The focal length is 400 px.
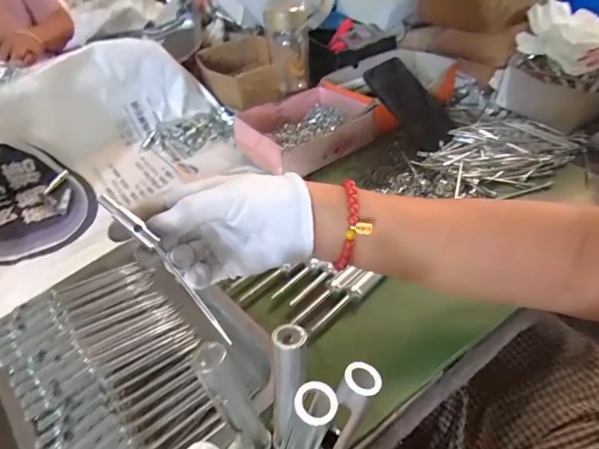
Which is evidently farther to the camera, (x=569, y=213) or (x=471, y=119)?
(x=471, y=119)

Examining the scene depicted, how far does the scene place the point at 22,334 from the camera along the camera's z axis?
34.8cm

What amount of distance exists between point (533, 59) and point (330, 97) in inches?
12.51

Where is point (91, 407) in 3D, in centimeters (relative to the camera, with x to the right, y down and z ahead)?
(-15.9, 14.0, 30.6)

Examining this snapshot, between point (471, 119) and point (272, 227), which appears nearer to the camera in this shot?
point (272, 227)

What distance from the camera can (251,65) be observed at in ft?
2.667

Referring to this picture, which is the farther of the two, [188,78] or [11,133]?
[188,78]

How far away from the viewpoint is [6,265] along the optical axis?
0.488m

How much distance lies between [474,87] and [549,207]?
1.336 feet

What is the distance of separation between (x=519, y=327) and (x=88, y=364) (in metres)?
0.375

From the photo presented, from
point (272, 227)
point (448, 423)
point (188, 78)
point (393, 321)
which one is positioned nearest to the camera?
point (272, 227)

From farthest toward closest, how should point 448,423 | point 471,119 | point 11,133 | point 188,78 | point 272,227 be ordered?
point 188,78, point 471,119, point 11,133, point 448,423, point 272,227

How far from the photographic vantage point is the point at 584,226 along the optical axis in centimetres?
30.1

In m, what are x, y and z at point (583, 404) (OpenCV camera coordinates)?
(0.317, 0.201, 0.447)

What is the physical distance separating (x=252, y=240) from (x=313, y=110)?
0.410 meters

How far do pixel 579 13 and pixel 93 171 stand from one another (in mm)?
787

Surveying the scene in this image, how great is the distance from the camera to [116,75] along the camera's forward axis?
0.653 meters

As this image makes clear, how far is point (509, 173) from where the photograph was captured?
20.18 inches

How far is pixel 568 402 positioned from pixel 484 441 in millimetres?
105

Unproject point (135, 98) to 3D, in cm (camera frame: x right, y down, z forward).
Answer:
(-28.0, -21.5, 68.1)

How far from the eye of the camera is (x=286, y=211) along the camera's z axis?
0.289 metres

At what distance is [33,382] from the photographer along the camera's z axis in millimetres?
314

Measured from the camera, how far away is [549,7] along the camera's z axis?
1.953 ft
